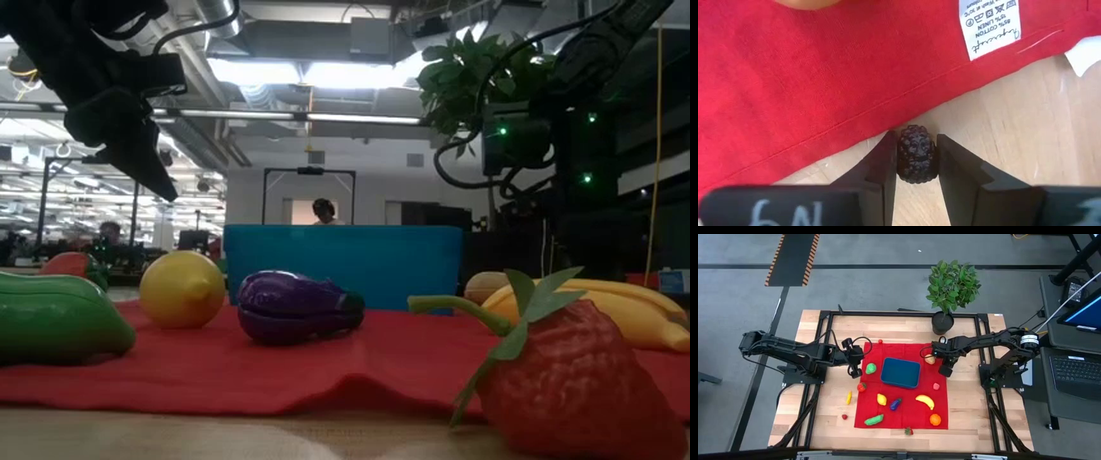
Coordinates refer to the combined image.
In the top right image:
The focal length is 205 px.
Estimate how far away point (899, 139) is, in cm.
10.3
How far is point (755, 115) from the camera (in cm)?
9.2
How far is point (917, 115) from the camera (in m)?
0.102
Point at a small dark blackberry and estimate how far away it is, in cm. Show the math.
Pixel: (916, 153)
Opposite edges: (918, 125), (918, 183)
Size in the image = 183 − 125 = 58 px
Physical size ≈ 2.8 cm
Depth = focal length × physical size / size in the image = 205 × 2.8 / 58 = 9.9 cm
